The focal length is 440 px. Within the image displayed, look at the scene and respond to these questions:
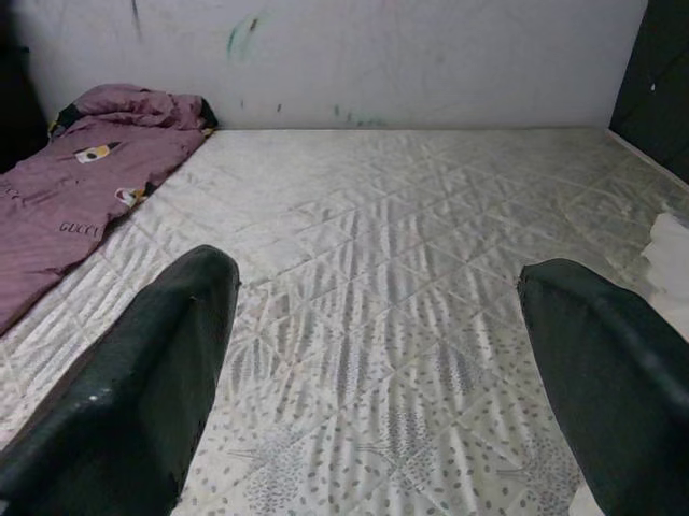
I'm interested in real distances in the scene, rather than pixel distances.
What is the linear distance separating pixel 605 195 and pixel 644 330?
1053 mm

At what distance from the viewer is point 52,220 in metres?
0.914

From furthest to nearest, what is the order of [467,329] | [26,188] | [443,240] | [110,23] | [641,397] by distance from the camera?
[110,23], [26,188], [443,240], [467,329], [641,397]

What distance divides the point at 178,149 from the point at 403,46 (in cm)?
69.7

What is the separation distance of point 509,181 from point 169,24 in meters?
1.049

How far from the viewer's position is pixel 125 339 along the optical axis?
63mm

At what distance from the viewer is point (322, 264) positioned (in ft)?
2.569

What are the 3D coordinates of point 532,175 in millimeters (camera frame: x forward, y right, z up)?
(1058, 454, 187)

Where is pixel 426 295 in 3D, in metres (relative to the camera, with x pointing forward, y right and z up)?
(0.707, 0.133, -0.068)

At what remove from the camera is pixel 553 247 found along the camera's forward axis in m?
0.808

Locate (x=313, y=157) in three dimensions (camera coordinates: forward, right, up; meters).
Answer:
(1.190, -0.082, 0.259)

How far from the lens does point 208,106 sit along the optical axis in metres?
1.335

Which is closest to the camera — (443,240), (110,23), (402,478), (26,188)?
(402,478)

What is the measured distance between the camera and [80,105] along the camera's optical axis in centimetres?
134.1

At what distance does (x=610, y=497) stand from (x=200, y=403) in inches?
2.84

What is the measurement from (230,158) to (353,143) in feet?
1.139

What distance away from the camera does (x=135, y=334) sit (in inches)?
2.52

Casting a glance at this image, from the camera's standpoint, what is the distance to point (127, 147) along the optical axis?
1207 mm

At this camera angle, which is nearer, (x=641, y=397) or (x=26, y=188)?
(x=641, y=397)

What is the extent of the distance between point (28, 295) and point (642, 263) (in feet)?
3.416

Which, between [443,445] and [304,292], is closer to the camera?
[443,445]

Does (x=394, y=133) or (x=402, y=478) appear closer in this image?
(x=402, y=478)

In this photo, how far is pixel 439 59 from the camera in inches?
49.71
